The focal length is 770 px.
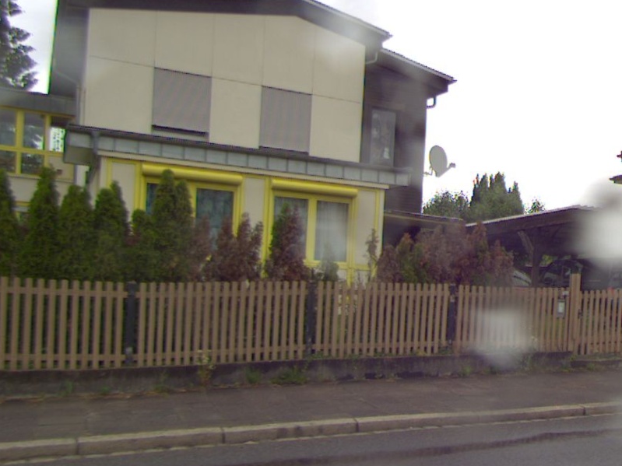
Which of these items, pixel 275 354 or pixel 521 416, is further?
pixel 275 354

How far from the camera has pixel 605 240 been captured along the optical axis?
20.9m

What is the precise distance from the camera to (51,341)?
32.7 ft

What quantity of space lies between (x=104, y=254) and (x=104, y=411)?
94.4 inches

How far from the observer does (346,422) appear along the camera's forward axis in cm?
776

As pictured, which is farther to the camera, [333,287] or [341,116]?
[341,116]

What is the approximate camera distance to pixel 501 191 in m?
27.3

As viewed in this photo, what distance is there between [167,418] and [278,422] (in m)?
1.02

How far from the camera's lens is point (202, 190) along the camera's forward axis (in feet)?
56.1

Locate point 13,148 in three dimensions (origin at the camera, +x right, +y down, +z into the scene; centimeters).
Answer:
(-900, -244, 2706)

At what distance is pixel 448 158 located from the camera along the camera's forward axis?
72.5 ft

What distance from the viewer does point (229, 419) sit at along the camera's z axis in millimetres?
7522

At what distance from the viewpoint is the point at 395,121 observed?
73.0 ft

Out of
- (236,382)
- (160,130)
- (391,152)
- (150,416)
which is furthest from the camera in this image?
(391,152)

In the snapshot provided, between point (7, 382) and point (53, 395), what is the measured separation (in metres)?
0.47

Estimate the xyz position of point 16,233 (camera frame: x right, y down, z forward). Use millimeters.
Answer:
(-3390, 43, 10190)

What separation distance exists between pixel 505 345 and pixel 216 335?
4102 millimetres

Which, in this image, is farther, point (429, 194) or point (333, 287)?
point (429, 194)

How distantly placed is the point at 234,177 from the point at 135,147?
198 centimetres

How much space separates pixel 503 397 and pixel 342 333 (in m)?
2.39

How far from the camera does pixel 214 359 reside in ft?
31.7

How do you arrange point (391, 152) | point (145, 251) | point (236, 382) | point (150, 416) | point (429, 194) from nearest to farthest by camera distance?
point (150, 416) < point (236, 382) < point (145, 251) < point (391, 152) < point (429, 194)

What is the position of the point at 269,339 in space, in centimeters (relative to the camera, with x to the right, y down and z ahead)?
(-49, 130, 999)
